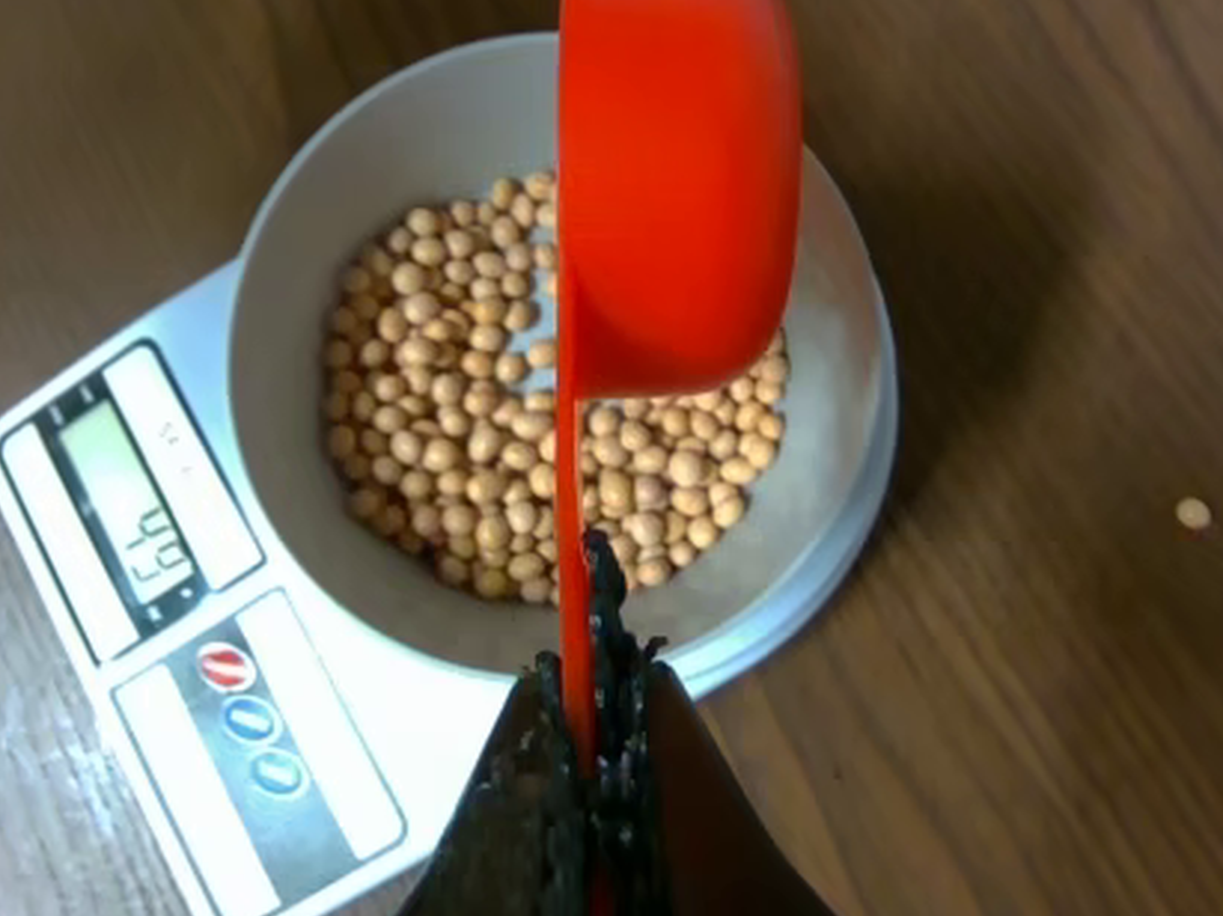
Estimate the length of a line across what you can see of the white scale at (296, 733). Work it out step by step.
Physical size ≈ 15.2 cm
Edges: (78, 360), (398, 872)
Apparent size = √((398 - 78)² + (872 - 360)²) = 604 px
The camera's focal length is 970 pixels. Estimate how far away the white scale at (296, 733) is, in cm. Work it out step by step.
Distance = focal length · physical size / apparent size = 970 · 15.2 / 604 = 24.4 cm
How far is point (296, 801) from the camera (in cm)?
23.0
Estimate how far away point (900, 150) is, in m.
0.26
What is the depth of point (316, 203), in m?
0.19
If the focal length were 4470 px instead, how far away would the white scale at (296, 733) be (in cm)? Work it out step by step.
Distance = focal length · physical size / apparent size = 4470 · 15.2 / 604 = 112.5 cm
